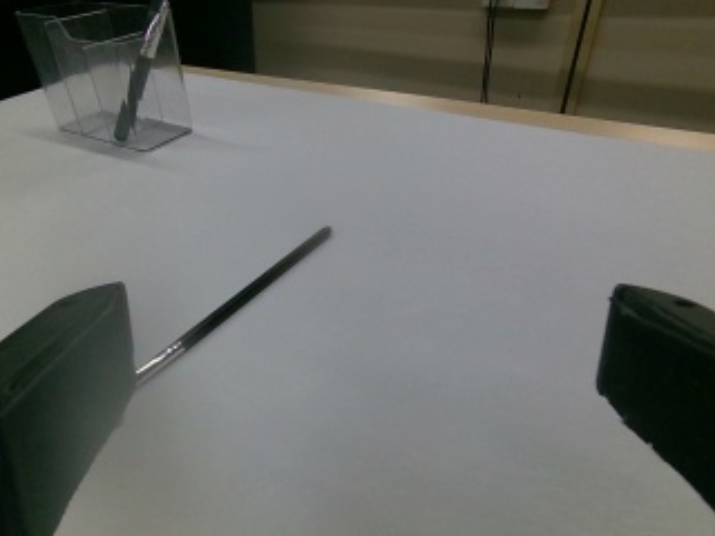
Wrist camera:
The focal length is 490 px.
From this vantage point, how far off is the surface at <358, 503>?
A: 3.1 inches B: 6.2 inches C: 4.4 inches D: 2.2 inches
B
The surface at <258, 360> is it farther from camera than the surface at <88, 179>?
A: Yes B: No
B
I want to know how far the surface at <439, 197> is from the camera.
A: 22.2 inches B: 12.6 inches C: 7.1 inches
B
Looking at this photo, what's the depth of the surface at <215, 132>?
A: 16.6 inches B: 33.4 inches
A
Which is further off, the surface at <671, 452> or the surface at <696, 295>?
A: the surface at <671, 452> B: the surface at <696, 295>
B
